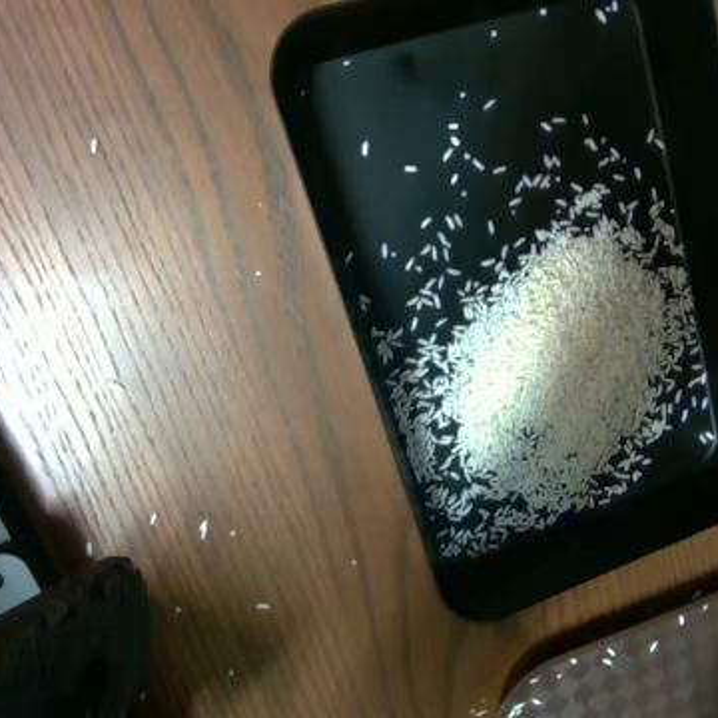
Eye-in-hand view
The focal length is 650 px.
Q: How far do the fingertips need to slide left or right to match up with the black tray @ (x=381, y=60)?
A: 2.6 centimetres to the left, approximately.
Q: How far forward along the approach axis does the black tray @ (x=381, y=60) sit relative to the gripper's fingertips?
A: 23.7 centimetres in the pointing direction.
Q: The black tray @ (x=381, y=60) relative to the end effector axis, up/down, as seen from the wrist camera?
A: Offset is 6.6 centimetres up.
